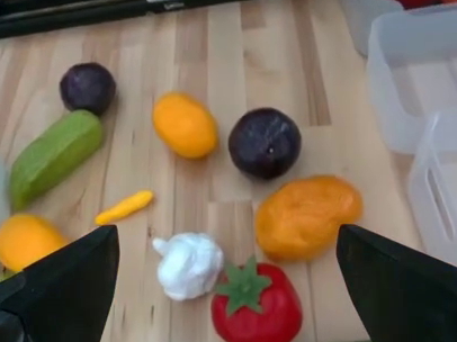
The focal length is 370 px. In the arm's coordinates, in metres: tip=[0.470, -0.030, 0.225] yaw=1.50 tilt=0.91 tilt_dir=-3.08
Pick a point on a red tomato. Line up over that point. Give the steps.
Red tomato: pixel (257, 307)
Where the gripper would land: (252, 333)
Gap right in the image ≈ 0.005 m
Gap up in the image ≈ 0.015 m
Image right, in the arm's axes = (cos(yaw), sin(yaw)) = (cos(1.50), sin(1.50)) = (0.071, 0.997)
Image up, in the arm's axes = (-sin(yaw), cos(yaw)) = (-0.997, 0.071)
Move = gap right * image right + gap up * image up = 0.005 * (0.071, 0.997) + 0.015 * (-0.997, 0.071) = (-0.015, 0.006) m
Target = tip + move = (0.470, -0.030) + (-0.015, 0.006) = (0.455, -0.024) m
Distance to move = sqrt((-0.015)^2 + 0.006^2) = 0.016 m
Lined up already (within 0.02 m)? 0.016 < 0.02, so yes
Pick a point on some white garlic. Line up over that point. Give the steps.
White garlic: pixel (189, 264)
Where the gripper would land: (252, 333)
Gap right in the image ≈ -0.046 m
Gap up in the image ≈ 0.054 m
Image right, in the arm's axes = (cos(yaw), sin(yaw)) = (cos(1.50), sin(1.50)) = (0.071, 0.997)
Image up, in the arm's axes = (-sin(yaw), cos(yaw)) = (-0.997, 0.071)
Move = gap right * image right + gap up * image up = -0.046 * (0.071, 0.997) + 0.054 * (-0.997, 0.071) = (-0.057, -0.042) m
Target = tip + move = (0.470, -0.030) + (-0.057, -0.042) = (0.413, -0.072) m
Distance to move = sqrt((-0.057)^2 + (-0.042)^2) = 0.071 m
Lined up already (within 0.02 m)? 0.071 >= 0.02, so no
